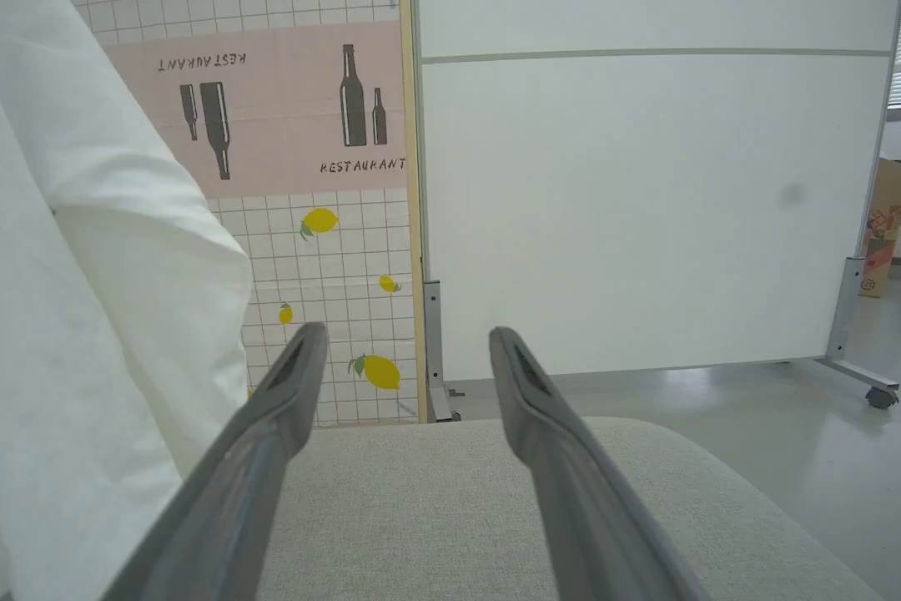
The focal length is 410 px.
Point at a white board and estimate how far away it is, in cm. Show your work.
Location: (646, 180)
Edges: (653, 56), (667, 367)
Apparent size = sqrt((667 - 653)**2 + (367 - 56)**2) = 311 px
Real size ~ 78.0 cm
Depth = focal length * real size / apparent size = 410 * 78.0 / 311 = 102.8 cm
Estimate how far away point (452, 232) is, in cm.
102.2
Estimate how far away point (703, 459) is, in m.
0.397
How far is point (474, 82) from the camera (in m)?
0.932
